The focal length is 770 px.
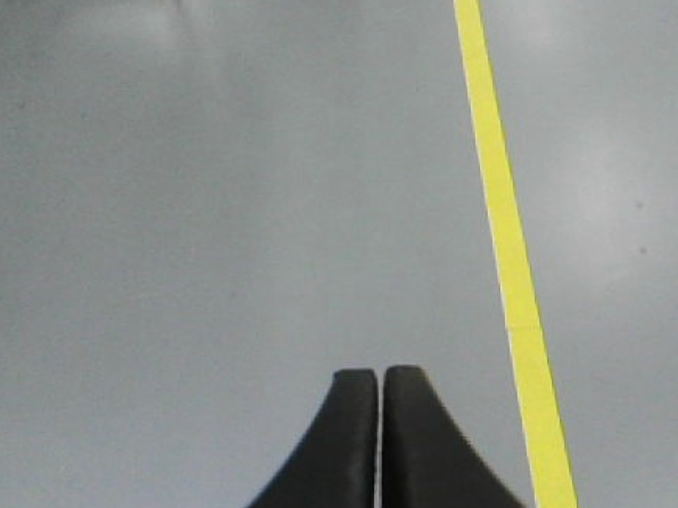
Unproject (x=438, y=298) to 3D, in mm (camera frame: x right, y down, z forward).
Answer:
(166, 74, 1275)

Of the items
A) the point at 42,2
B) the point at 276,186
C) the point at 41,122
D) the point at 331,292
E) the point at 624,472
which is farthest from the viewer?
the point at 42,2

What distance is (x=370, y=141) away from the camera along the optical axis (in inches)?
59.98

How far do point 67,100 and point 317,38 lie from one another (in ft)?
1.852

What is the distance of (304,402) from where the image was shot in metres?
1.189

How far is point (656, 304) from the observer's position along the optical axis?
1220 mm

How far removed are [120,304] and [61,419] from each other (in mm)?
216

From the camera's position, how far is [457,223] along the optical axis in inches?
53.90

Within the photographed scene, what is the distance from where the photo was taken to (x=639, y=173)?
1393 millimetres

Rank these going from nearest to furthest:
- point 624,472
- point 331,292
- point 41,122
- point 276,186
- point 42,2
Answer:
point 624,472 < point 331,292 < point 276,186 < point 41,122 < point 42,2

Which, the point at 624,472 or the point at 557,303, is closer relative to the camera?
the point at 624,472

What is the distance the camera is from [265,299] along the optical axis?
131.7 centimetres

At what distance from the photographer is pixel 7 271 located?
142.9 centimetres

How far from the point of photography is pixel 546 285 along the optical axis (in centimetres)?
126.7

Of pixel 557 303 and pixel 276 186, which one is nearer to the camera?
pixel 557 303

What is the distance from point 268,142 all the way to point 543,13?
2.309ft

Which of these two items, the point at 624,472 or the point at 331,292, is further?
the point at 331,292

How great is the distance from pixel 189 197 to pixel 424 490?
1441mm

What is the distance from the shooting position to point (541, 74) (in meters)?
1.592

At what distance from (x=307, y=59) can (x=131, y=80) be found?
393mm

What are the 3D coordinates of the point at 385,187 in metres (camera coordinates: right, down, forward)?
(0.088, -0.125, 1.441)

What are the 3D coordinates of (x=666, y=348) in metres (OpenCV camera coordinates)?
(0.504, 0.145, 1.170)

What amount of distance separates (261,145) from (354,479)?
149.1 cm
